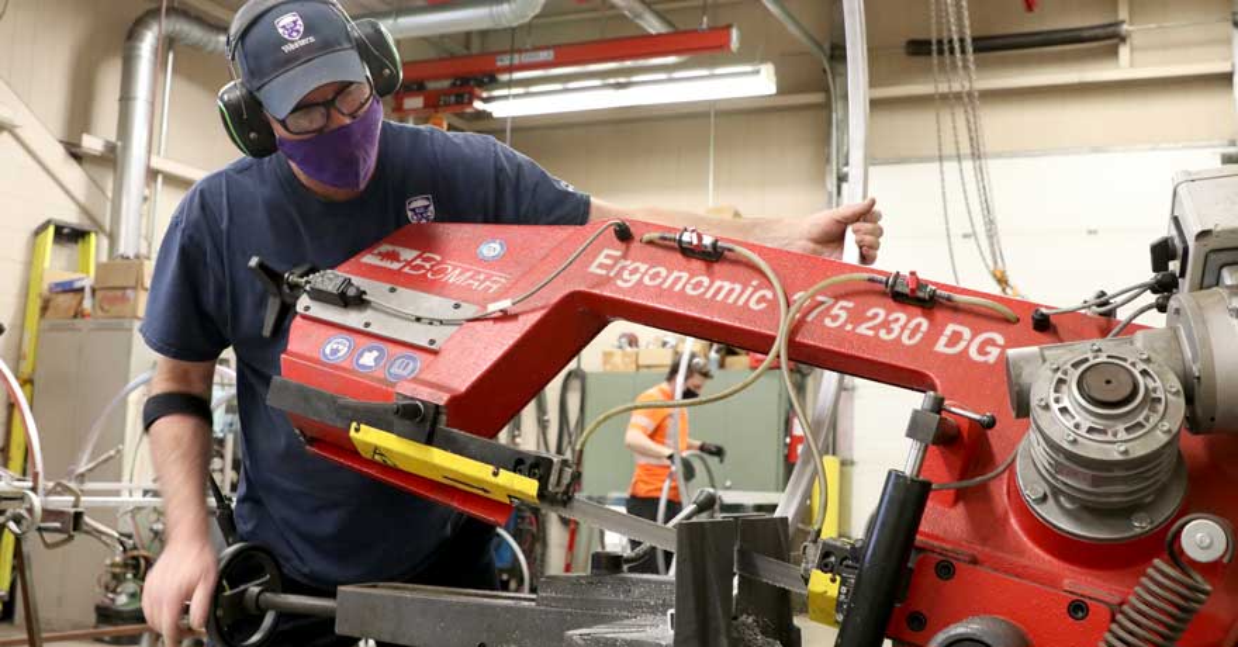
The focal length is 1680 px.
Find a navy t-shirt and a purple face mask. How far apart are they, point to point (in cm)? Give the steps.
Navy t-shirt: pixel (324, 236), depth ≈ 261.8 cm
Purple face mask: pixel (339, 151), depth ≈ 257.8 cm
Gap across the image ≈ 13.4 cm
Depth gap = 261.8 - 257.8 = 4.0 cm
Total distance = √(gap across the image² + depth gap²) = √(13.4² + 4.0²) = 14.0 cm
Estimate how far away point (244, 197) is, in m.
2.625
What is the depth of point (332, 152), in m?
2.577
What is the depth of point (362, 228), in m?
2.623
